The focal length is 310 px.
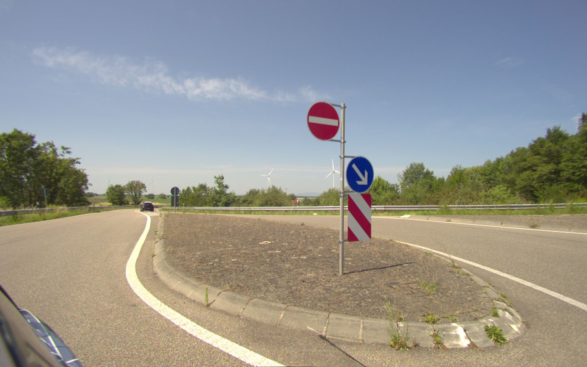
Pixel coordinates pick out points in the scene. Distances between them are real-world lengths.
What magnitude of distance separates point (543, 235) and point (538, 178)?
78.5 feet

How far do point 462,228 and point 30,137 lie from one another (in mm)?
38240

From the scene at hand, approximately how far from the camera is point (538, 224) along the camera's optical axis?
423 inches

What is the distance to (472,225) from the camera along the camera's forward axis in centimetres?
1177

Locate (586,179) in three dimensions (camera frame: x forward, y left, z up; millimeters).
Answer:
(26610, -25987, 289)

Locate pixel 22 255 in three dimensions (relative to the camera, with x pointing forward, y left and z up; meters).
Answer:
(7.08, 6.18, -1.65)

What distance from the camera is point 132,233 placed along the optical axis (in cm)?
1126

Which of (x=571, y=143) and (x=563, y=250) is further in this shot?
(x=571, y=143)

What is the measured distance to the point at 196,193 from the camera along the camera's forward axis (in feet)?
186

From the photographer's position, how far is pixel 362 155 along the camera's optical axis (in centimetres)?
501

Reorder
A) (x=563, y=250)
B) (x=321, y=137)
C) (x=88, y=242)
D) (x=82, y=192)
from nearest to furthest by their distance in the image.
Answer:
(x=321, y=137) → (x=563, y=250) → (x=88, y=242) → (x=82, y=192)

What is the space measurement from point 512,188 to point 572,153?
19.9 ft

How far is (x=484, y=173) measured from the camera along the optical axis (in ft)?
236

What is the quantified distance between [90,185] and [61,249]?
52068 mm

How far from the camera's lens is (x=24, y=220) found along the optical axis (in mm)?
18391

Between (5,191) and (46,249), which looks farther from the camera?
(5,191)

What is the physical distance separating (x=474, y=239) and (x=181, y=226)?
33.4 feet

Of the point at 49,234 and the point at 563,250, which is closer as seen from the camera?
the point at 563,250

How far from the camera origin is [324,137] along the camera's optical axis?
4.63 meters

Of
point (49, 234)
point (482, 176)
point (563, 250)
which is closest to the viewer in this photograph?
point (563, 250)

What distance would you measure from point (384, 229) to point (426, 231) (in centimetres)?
141

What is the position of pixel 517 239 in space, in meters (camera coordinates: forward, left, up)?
(8.58, -6.44, -1.55)

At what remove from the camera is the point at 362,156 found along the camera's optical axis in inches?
197
